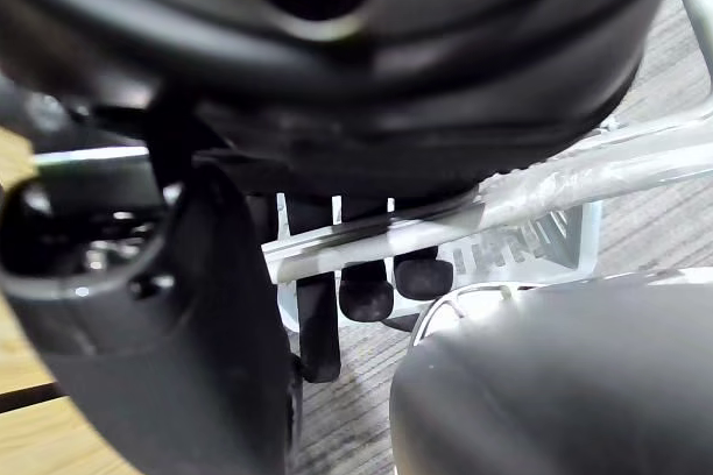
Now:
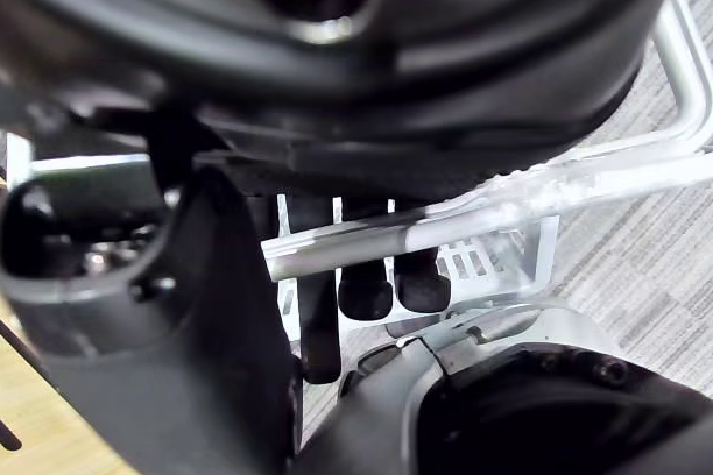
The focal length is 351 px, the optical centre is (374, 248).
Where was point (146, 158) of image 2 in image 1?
moved
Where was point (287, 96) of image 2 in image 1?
on the gripper
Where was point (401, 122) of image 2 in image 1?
on the gripper
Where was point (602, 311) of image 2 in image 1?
hidden
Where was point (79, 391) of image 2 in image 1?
on the gripper
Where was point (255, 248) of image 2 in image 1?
on the gripper
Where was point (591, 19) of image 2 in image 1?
on the gripper
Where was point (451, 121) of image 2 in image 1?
on the gripper
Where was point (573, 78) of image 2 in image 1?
on the gripper
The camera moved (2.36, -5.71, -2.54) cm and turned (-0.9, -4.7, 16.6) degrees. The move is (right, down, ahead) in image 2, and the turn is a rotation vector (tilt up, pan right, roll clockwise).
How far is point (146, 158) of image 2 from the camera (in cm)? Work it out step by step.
Match in image 1: it moved, so can't triangulate
Depth by eye: about 4.3 cm
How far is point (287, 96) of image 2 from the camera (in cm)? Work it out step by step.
Match in image 1: it moves with the camera, so can't triangulate
Depth by eye: about 4.3 cm
